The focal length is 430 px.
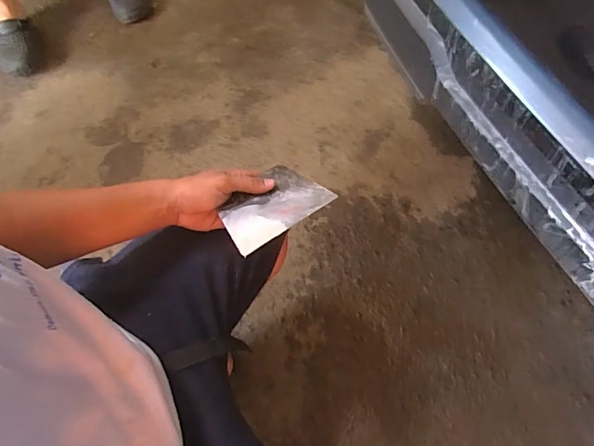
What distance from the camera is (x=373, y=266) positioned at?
38.45 inches

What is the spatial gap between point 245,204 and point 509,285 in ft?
2.24

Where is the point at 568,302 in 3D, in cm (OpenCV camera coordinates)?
(58.4, 17.1, 92.7)

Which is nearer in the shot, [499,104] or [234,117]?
[499,104]

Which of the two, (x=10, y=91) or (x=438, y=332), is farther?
(x=10, y=91)

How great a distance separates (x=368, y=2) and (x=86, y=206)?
50.6cm

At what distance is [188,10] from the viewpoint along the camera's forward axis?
1.38 metres

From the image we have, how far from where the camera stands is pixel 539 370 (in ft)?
2.83

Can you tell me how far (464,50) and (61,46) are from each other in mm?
1298

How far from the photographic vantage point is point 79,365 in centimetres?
37.9

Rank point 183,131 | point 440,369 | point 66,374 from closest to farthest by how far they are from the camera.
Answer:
1. point 66,374
2. point 440,369
3. point 183,131

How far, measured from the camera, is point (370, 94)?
1.18m

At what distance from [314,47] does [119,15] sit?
0.62 m

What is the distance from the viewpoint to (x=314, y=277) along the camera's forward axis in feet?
3.17

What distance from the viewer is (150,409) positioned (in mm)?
464

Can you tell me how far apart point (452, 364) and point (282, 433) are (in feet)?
1.19

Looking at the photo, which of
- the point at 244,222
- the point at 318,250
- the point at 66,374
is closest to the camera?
the point at 66,374

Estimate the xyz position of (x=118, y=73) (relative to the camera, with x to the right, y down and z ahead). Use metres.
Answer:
(-0.522, -0.435, 1.261)

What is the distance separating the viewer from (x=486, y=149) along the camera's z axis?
0.51 metres

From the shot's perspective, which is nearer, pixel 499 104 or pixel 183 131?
pixel 499 104

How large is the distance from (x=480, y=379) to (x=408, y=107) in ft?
2.29

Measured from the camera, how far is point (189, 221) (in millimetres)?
563

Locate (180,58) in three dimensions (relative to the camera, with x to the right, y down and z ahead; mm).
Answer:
(-349, -492, 1289)
